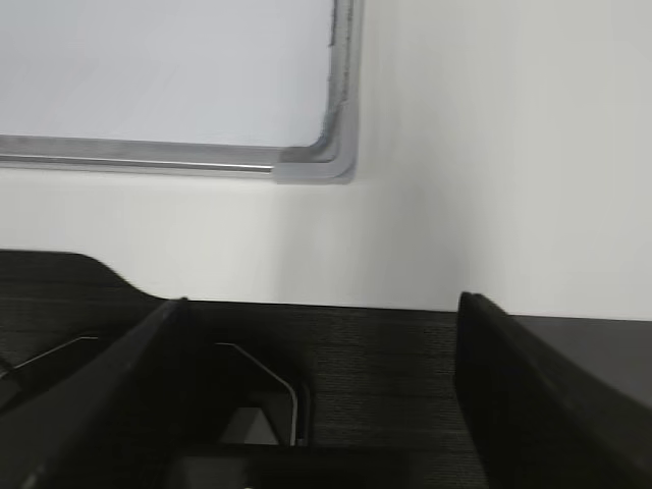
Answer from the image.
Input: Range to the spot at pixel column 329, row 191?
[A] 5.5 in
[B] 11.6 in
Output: [B]
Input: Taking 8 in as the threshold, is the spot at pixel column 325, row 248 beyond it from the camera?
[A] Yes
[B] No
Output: [A]
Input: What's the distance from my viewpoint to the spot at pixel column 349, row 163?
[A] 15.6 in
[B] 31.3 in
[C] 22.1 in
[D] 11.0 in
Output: [D]
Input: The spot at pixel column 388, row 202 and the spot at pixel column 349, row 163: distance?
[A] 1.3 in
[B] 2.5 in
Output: [A]
